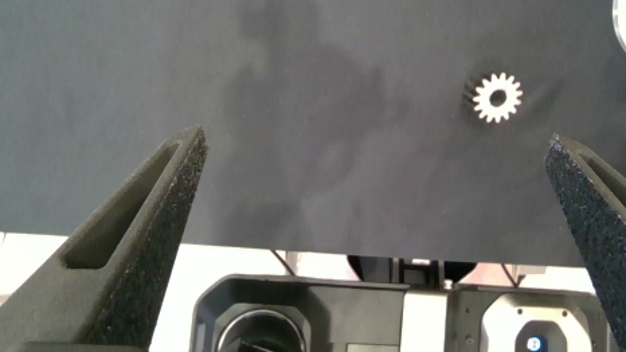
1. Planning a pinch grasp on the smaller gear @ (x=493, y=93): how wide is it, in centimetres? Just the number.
4.4
